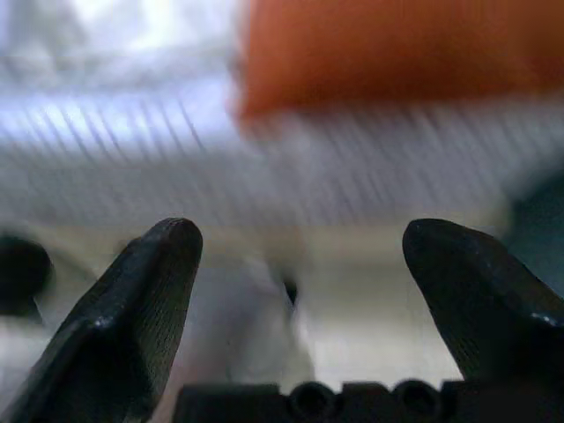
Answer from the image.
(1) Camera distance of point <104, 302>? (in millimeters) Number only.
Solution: 60
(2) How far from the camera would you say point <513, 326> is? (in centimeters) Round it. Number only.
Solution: 6
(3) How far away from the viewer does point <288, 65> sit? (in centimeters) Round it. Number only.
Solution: 19
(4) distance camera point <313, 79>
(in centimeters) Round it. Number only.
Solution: 19
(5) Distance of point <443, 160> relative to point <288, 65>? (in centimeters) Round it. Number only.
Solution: 18
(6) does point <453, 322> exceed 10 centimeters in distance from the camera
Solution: no
